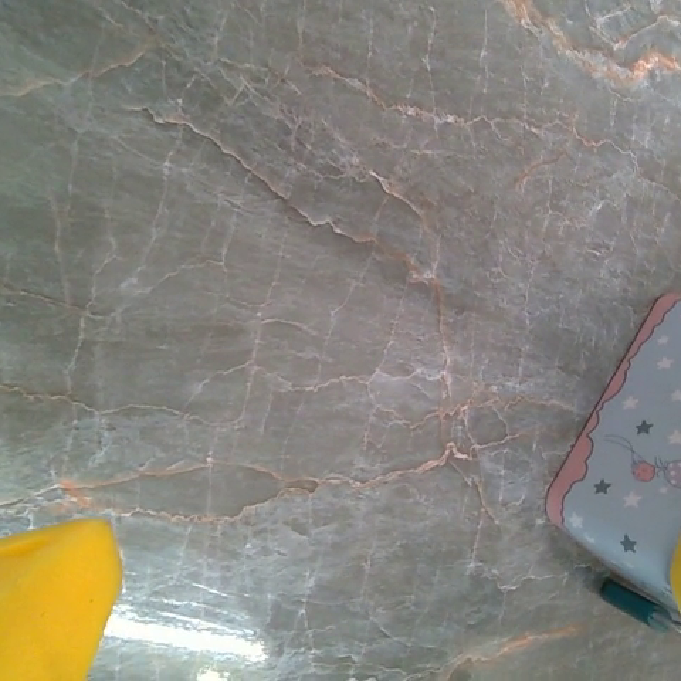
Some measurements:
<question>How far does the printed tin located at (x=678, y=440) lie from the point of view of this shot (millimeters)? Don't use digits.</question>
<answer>two hundred sixteen millimetres</answer>
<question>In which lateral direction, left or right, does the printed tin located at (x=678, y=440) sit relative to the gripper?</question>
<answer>right</answer>
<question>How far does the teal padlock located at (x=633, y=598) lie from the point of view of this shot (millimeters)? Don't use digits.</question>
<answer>two hundred sixty-three millimetres</answer>
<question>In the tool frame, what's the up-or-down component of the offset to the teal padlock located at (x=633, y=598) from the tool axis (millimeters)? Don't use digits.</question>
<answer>down by one hundred fifty-two millimetres</answer>
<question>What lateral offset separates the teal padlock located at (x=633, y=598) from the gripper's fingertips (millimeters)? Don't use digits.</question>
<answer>right by one hundred fourteen millimetres</answer>
